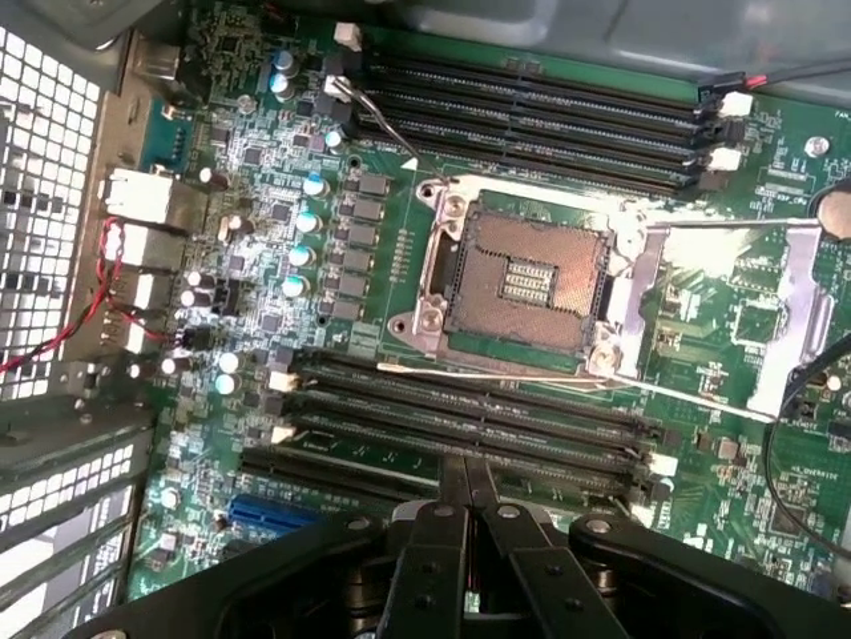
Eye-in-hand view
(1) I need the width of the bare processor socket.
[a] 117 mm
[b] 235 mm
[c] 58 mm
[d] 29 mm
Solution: c
